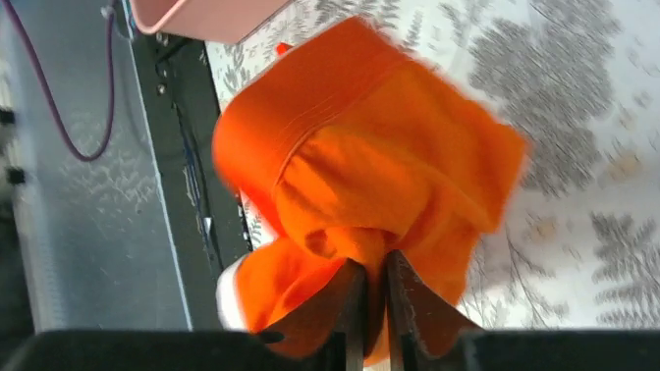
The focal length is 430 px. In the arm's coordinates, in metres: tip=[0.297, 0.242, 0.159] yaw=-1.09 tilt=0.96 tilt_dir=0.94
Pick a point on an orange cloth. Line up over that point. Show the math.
Orange cloth: pixel (373, 163)
Where the gripper would land: (506, 223)
Error right in the picture ≈ 0.007 m, after correcting for the viewing angle (in raw pixels, the point is left of the landing spot)
Error up in the picture ≈ 0.033 m
Picture right, in the arm's axes = (cos(yaw), sin(yaw)) = (cos(-1.09), sin(-1.09)) = (0.462, -0.887)
Picture up, in the arm's axes = (-sin(yaw), cos(yaw)) = (0.887, 0.462)
Move = error right · picture right + error up · picture up = 0.007 · (0.462, -0.887) + 0.033 · (0.887, 0.462) = (0.033, 0.009) m
Target = tip + move = (0.297, 0.242) + (0.033, 0.009) = (0.330, 0.251) m
Distance to move = √(0.033² + 0.009²) = 0.034 m
Lined up before the move (within 0.02 m)? 0.034 ≥ 0.02, so no
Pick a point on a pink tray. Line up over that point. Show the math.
Pink tray: pixel (205, 3)
Where the gripper would land: (506, 223)
Error right in the picture ≈ -0.215 m
Error up in the picture ≈ 0.169 m
Picture right, in the arm's axes = (cos(yaw), sin(yaw)) = (cos(-1.09), sin(-1.09)) = (0.462, -0.887)
Picture up, in the arm's axes = (-sin(yaw), cos(yaw)) = (0.887, 0.462)
Move = error right · picture right + error up · picture up = -0.215 · (0.462, -0.887) + 0.169 · (0.887, 0.462) = (0.051, 0.269) m
Target = tip + move = (0.297, 0.242) + (0.051, 0.269) = (0.348, 0.511) m
Distance to move = √(0.051² + 0.269²) = 0.274 m
Lined up before the move (within 0.02 m)? 0.274 ≥ 0.02, so no
